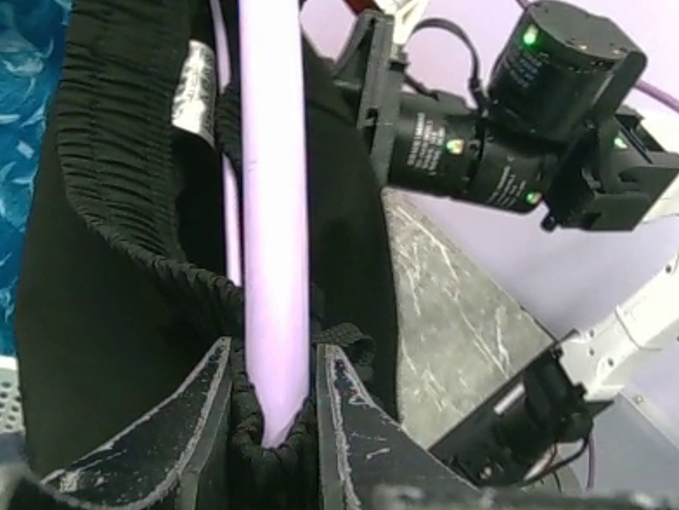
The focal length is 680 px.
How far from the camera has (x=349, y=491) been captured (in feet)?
0.24

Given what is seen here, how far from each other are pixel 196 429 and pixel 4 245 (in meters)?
0.59

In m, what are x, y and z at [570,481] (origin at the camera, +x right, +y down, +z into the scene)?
(0.282, 0.276, 0.825)

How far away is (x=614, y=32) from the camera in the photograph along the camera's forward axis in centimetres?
37.1

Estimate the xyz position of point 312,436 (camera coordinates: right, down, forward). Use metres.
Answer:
(-0.005, 0.031, 0.116)

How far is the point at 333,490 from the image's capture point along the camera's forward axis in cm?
7.3

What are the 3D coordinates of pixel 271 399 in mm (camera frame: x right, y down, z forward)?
(-12, 26, 120)

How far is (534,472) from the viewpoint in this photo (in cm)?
80.1

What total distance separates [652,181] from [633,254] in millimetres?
580

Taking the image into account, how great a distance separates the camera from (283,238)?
0.12 metres

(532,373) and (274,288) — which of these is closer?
(274,288)

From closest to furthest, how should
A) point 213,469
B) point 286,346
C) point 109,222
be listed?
point 213,469 → point 286,346 → point 109,222

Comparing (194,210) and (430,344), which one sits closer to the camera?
(194,210)

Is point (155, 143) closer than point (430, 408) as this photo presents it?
Yes

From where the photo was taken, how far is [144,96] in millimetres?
173

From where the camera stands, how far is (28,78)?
596 mm

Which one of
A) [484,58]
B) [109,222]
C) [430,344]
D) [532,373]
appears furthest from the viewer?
[484,58]

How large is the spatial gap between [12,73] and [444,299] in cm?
61.7

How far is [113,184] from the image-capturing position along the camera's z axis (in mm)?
170

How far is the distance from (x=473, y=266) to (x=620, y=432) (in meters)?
0.32

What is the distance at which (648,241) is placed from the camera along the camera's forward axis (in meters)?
0.95

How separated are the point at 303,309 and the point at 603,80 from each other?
0.952 feet

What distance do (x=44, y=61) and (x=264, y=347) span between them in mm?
571
